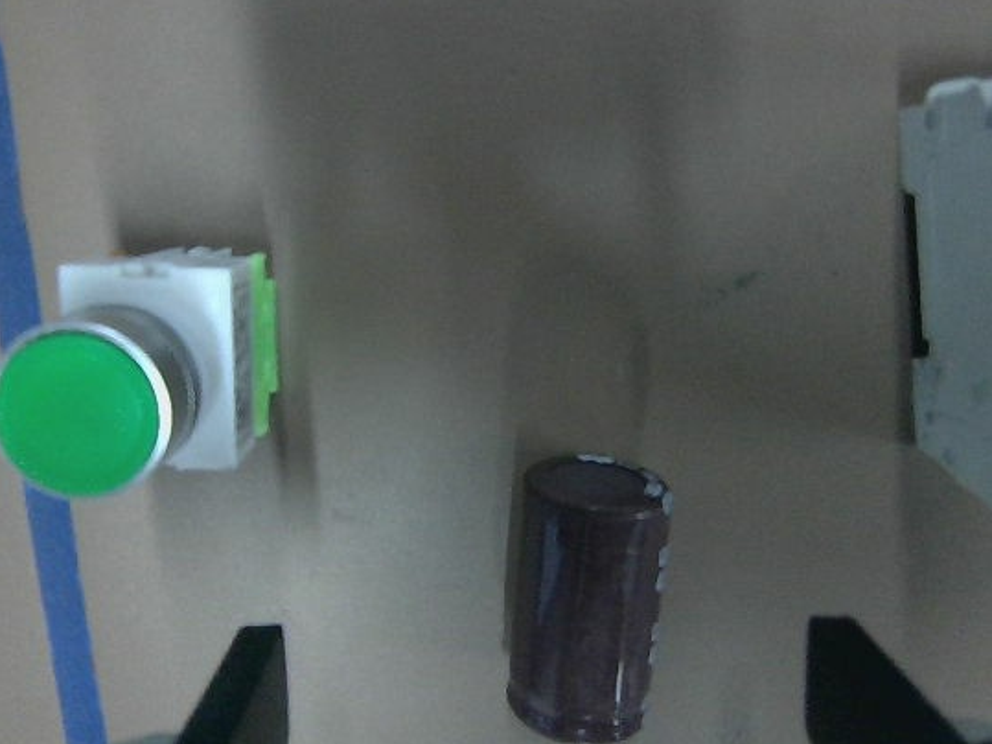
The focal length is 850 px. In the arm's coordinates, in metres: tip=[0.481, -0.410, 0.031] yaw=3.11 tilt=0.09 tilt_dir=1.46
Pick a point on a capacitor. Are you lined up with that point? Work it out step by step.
Capacitor: pixel (591, 562)
Where the gripper would land: (535, 617)
Gap right in the image ~ 0.011 m
Gap up in the image ~ 0.013 m
Image right, in the arm's axes = (cos(yaw), sin(yaw)) = (cos(3.11), sin(3.11)) = (-1.000, 0.032)
Image up, in the arm's axes = (-sin(yaw), cos(yaw)) = (-0.032, -1.000)
Move = gap right * image right + gap up * image up = 0.011 * (-1.000, 0.032) + 0.013 * (-0.032, -1.000) = (-0.011, -0.013) m
Goal = tip + move = (0.481, -0.410) + (-0.011, -0.013) = (0.470, -0.423) m
Length of the move = sqrt((-0.011)**2 + (-0.013)**2) = 0.017 m
Lined up (within 0.02 m)? 0.017 < 0.02, so yes
